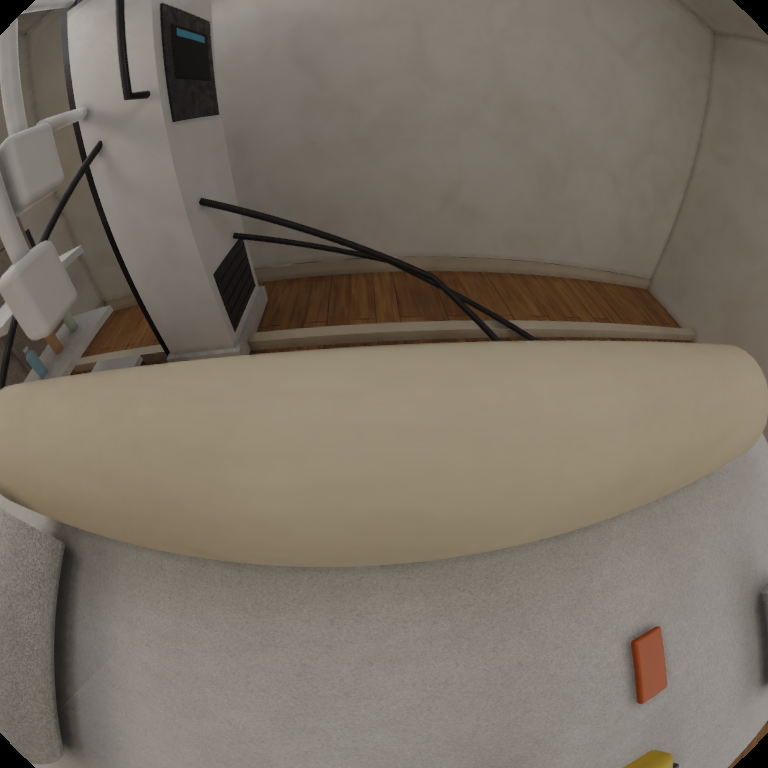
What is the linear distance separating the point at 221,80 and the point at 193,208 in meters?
1.088

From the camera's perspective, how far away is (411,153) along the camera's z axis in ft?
5.261

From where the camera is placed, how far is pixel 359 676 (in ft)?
0.857

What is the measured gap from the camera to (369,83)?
1227mm

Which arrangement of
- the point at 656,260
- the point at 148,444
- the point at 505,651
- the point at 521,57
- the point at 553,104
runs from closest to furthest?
the point at 148,444 → the point at 505,651 → the point at 521,57 → the point at 553,104 → the point at 656,260

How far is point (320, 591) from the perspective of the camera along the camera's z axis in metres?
0.336

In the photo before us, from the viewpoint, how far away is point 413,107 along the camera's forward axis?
4.465 ft

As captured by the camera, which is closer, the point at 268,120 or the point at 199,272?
the point at 199,272

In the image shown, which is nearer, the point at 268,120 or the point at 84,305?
the point at 268,120

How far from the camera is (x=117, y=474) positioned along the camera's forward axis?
210 mm

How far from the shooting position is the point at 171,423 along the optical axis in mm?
227

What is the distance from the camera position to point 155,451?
21.7cm

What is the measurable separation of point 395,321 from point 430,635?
171.5cm

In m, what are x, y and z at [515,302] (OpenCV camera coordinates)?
(0.933, -0.578, 2.034)

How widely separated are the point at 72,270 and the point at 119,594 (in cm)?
292.1

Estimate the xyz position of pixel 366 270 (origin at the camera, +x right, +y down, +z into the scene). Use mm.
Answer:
(-132, -855, 2248)

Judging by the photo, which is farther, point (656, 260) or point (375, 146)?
point (656, 260)

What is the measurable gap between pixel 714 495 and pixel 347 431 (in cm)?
76.3

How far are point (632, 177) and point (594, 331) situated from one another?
1456 millimetres

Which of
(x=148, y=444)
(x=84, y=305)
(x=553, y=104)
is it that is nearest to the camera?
(x=148, y=444)

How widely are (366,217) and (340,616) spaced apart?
2.171 meters

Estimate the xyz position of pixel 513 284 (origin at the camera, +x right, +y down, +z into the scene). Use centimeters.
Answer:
(100.3, -77.1, 219.8)

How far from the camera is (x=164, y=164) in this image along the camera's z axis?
784mm
